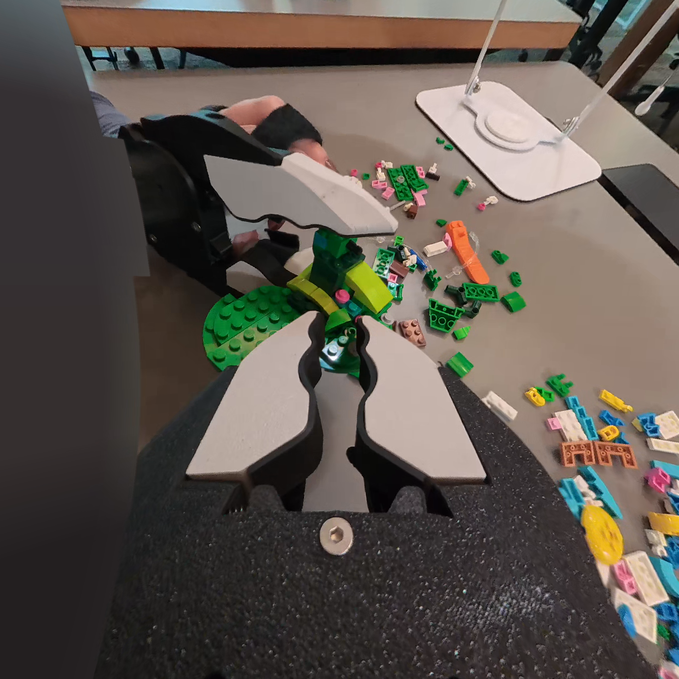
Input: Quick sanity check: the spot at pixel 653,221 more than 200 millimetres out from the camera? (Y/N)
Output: Y.
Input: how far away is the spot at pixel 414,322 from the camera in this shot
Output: About 23.6 centimetres.
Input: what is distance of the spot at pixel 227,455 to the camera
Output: About 6.6 centimetres.
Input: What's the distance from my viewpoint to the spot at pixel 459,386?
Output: About 8.7 centimetres.
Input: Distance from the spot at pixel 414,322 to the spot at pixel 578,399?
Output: About 13.9 centimetres.
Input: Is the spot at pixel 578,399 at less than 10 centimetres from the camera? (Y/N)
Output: N.
